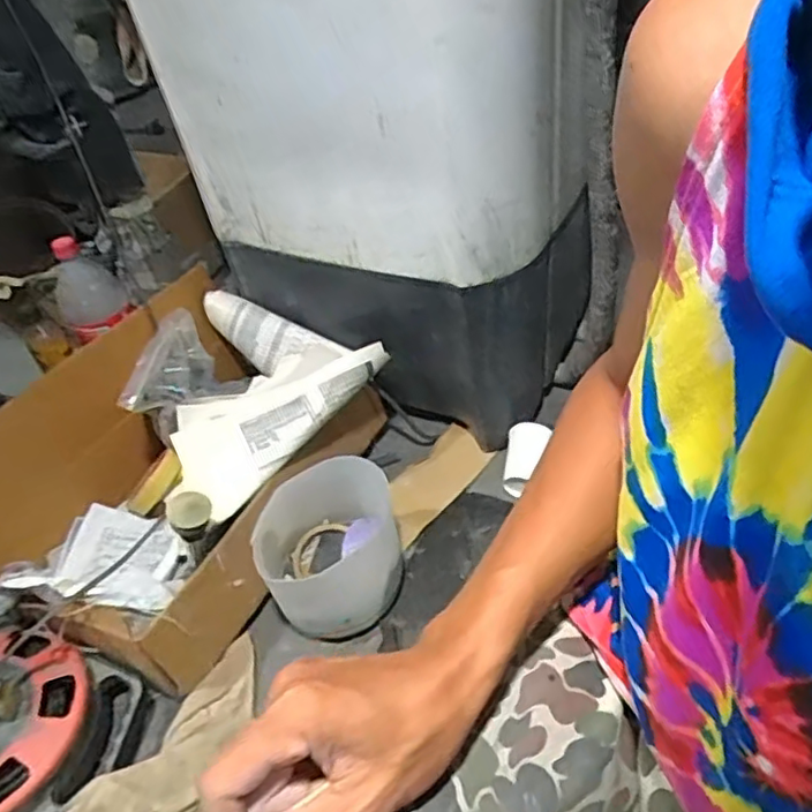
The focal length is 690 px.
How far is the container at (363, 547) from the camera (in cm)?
82.4
